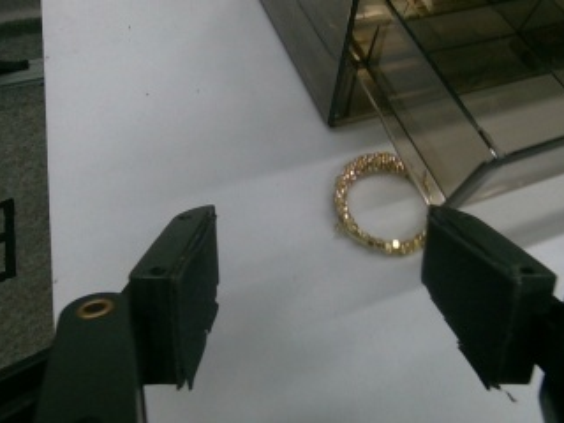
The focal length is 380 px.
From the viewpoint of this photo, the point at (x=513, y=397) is one hundred twenty-six millimetres away.
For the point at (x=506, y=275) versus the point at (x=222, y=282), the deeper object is the point at (x=222, y=282).
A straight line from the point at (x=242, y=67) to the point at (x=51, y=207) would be one hundred eleven millimetres long.
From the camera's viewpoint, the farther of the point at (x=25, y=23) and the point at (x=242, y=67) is the point at (x=25, y=23).
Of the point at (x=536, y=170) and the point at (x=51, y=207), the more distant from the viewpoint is the point at (x=51, y=207).
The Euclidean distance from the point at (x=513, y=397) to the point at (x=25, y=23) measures one thousand five hundred twenty-three millimetres.
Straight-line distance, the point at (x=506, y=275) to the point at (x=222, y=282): ninety-seven millimetres.
